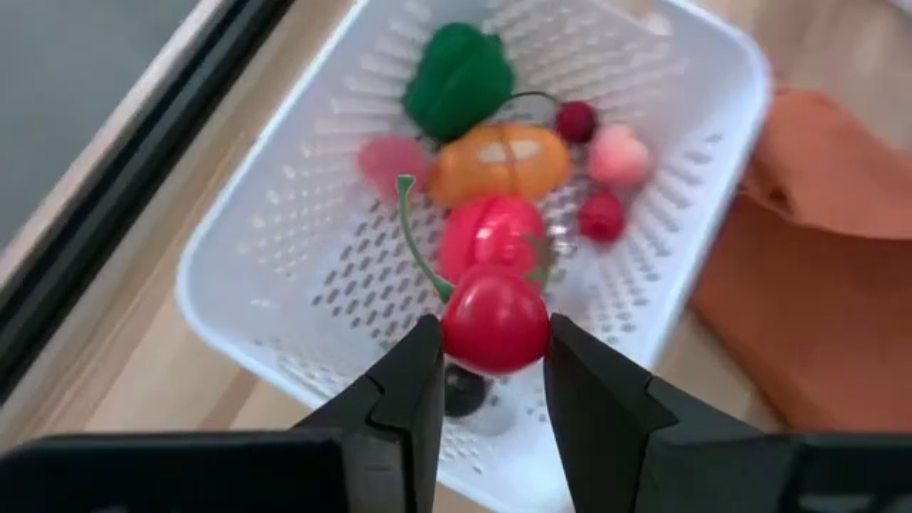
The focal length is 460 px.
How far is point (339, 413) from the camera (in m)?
0.062
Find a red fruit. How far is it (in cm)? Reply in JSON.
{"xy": [600, 215], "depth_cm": 23.0}
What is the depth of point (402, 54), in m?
0.212
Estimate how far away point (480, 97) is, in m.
0.221
